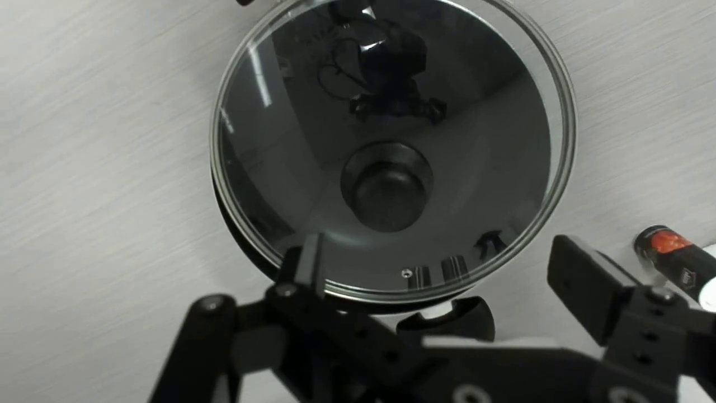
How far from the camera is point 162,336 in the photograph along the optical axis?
0.485m

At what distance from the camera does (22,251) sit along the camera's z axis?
439 mm

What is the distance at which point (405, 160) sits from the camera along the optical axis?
0.804 feet

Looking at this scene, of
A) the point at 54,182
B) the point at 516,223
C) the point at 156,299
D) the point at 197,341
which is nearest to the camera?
the point at 197,341

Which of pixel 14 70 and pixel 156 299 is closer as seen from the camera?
pixel 14 70

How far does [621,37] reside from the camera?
1.176 ft

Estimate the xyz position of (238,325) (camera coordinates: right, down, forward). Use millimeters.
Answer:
(-31, 31, 103)

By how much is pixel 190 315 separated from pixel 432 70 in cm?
31.0

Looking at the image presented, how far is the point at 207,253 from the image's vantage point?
44.0cm

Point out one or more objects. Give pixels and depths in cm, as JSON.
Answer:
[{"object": "lid", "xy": [491, 168], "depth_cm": 35.4}]

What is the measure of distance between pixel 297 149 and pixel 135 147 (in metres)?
0.157

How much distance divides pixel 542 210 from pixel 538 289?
0.207m

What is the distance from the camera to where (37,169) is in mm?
402

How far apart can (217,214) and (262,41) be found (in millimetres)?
213

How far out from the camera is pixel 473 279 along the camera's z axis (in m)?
0.318

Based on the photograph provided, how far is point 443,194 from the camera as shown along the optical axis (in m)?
0.389

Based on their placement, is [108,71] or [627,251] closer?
[108,71]

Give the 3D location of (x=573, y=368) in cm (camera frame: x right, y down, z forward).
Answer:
(4.7, 3.6, 9.0)
